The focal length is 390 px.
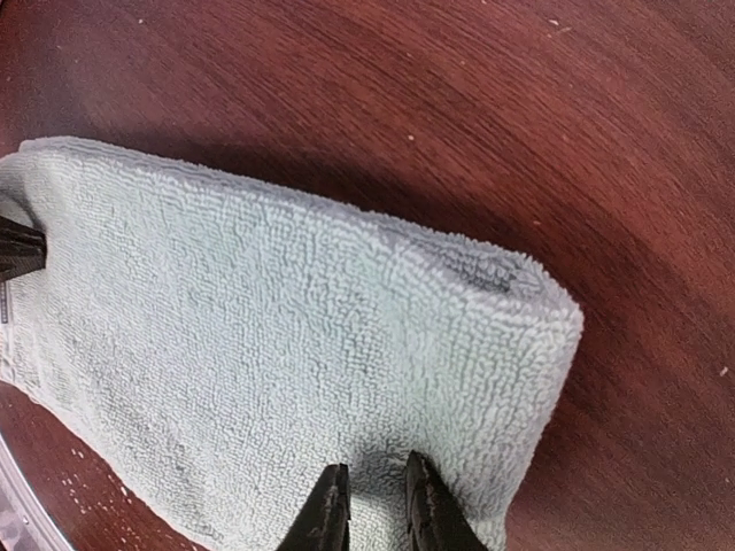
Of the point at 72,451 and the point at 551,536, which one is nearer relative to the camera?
the point at 551,536

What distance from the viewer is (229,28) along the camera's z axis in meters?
0.103

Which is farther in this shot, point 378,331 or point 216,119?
point 216,119

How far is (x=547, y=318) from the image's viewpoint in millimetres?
66

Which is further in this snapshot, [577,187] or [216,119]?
[216,119]

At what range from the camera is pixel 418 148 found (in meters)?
0.090

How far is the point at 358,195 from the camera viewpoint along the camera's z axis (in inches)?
3.77

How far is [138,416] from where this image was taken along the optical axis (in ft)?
0.392

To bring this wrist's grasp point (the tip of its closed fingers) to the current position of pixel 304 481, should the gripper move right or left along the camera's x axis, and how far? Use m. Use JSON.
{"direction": "left", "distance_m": 0.021}

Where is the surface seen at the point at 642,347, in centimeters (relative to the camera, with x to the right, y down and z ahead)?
(6.5, 1.8, 7.8)

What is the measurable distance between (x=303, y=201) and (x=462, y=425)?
2.40 inches

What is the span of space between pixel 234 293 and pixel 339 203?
0.122ft

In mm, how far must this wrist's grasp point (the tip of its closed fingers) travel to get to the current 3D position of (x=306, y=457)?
21

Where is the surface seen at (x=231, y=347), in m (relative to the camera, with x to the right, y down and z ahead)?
(-0.040, 0.021, 0.103)

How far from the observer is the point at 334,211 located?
0.086 meters

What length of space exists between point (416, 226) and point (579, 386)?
0.056 m

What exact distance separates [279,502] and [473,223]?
9.8cm

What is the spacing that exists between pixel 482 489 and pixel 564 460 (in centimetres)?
2.7

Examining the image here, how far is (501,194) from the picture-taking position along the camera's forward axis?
0.085 m

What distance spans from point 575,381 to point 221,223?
9.8cm

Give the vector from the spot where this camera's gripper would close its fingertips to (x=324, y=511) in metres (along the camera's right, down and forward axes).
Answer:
(-0.012, -0.006, -0.023)

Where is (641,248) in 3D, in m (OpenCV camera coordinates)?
(0.063, -0.006, 0.076)

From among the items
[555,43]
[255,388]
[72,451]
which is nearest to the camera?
[555,43]

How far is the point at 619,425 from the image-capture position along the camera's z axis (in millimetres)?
81

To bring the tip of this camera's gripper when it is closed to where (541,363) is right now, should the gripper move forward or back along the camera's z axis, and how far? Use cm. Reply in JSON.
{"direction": "back", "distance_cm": 2.5}

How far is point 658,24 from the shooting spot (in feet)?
0.218

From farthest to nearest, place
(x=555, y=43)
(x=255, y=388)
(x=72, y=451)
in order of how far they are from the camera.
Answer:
1. (x=72, y=451)
2. (x=255, y=388)
3. (x=555, y=43)
